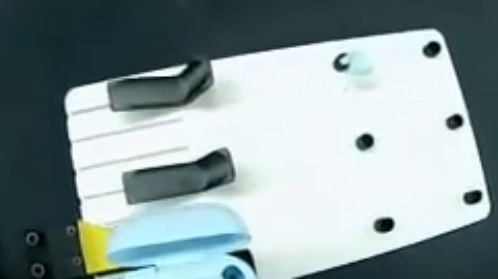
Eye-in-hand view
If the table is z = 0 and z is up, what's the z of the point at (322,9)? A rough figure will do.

0 centimeters.

